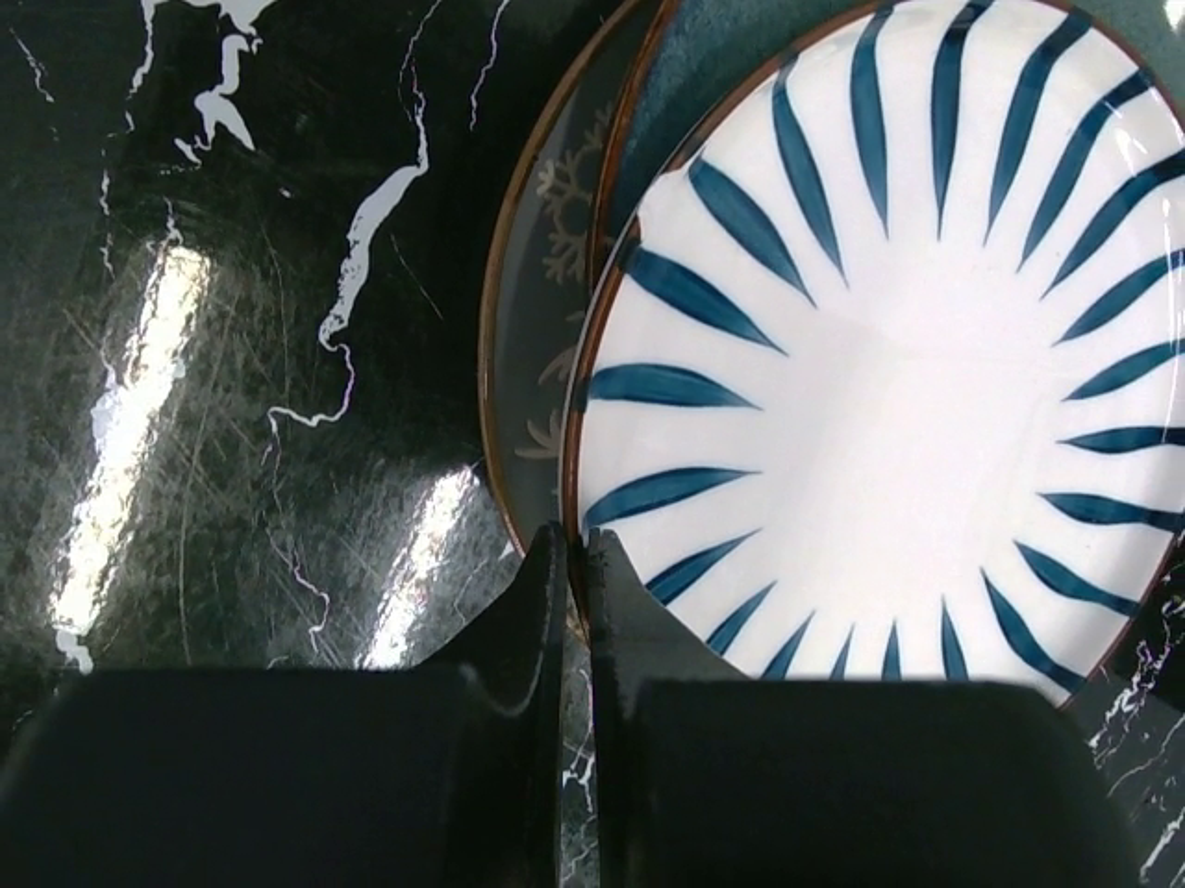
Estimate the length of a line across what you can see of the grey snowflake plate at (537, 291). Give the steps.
Real size ≈ 2.0 cm
Edges: (490, 255), (585, 274)
Size in the image = sqrt((585 - 490)^2 + (274 - 255)^2) = 97 px
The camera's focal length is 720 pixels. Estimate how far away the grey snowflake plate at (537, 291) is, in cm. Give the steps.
Distance from the camera = focal length * real size / size in the image = 720 * 2.0 / 97 = 14.8 cm
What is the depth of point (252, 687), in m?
0.03
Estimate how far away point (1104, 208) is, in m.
0.18
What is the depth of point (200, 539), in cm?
18.0
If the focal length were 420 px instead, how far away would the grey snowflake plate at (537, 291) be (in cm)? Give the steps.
Distance from the camera = focal length * real size / size in the image = 420 * 2.0 / 97 = 8.7 cm
